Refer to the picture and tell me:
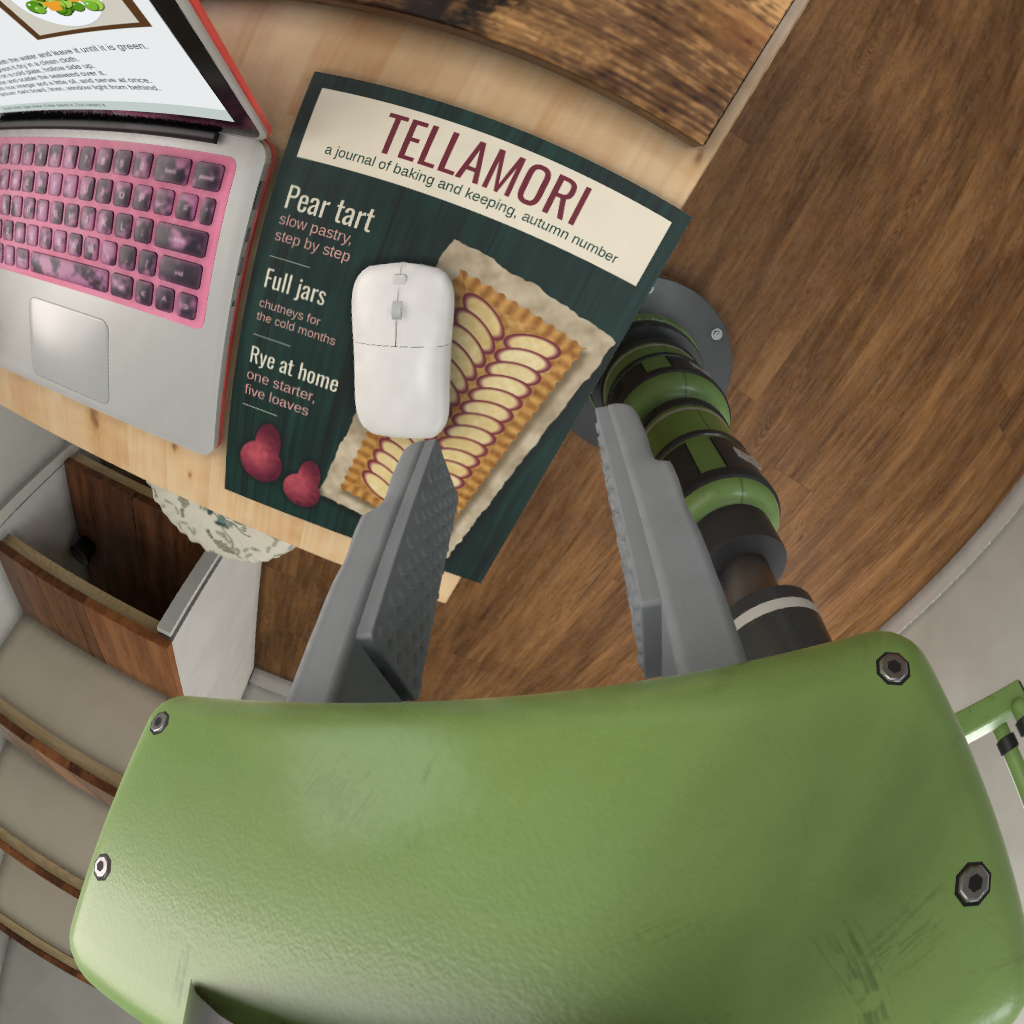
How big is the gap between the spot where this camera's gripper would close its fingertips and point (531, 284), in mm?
142

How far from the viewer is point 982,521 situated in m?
1.227

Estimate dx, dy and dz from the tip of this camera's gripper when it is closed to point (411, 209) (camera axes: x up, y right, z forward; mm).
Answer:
(139, -57, 74)

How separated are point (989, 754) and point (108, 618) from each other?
253.2 cm

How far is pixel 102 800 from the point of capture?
30.44 inches

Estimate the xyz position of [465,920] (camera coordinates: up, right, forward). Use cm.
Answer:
(-3.4, -0.4, 3.0)

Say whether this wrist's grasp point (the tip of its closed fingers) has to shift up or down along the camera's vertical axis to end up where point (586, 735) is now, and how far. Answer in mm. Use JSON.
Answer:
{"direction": "down", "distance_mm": 44}

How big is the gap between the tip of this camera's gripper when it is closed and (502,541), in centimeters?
21.6

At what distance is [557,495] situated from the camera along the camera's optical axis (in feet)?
4.072

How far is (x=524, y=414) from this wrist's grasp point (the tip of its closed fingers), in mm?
153

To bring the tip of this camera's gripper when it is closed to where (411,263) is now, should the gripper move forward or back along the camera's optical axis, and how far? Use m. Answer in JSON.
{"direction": "forward", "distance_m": 0.085}

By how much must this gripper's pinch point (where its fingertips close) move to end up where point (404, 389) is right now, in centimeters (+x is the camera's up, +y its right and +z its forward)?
(4.6, -6.4, 11.5)

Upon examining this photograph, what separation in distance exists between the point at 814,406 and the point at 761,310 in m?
0.308

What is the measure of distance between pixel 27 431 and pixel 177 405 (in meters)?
0.978

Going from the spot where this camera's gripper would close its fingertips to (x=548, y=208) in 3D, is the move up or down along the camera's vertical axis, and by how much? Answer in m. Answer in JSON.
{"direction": "up", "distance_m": 0.136}

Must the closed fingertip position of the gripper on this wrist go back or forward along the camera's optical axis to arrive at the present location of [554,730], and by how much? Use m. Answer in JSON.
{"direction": "back", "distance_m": 0.101}

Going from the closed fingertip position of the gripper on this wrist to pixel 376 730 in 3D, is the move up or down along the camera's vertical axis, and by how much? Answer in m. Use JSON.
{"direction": "down", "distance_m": 0.047}

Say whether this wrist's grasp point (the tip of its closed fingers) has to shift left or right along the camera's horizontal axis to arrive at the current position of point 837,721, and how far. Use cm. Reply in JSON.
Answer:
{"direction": "right", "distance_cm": 2.7}

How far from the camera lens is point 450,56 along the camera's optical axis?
16.9 cm

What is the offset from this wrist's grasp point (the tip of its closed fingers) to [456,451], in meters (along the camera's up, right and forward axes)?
(0.017, -0.040, 0.166)
